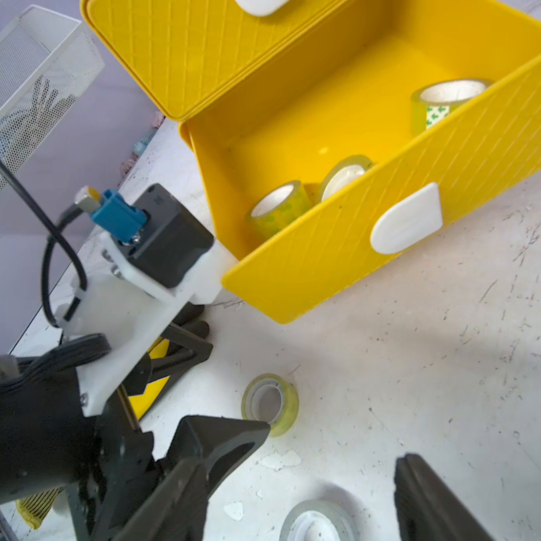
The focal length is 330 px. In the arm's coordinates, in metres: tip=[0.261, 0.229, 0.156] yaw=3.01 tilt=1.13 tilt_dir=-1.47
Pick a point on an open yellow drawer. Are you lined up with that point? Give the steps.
Open yellow drawer: pixel (468, 167)
Where the gripper would land if lowered vertically: (400, 504)
Error right in the picture ≈ 0.077 m
Error up in the picture ≈ 0.121 m
Picture right, in the arm's axes = (cos(yaw), sin(yaw)) = (cos(3.01), sin(3.01)) = (-0.991, 0.131)
Picture up, in the arm's axes = (-sin(yaw), cos(yaw)) = (-0.131, -0.991)
Move = error right · picture right + error up · picture up = 0.077 · (-0.991, 0.131) + 0.121 · (-0.131, -0.991) = (-0.092, -0.110) m
New position = tip + move = (0.261, 0.229) + (-0.092, -0.110) = (0.169, 0.119) m
Length of the move = √((-0.092)² + (-0.110)²) = 0.143 m
Lined up (within 0.02 m)? 0.143 ≥ 0.02, so no
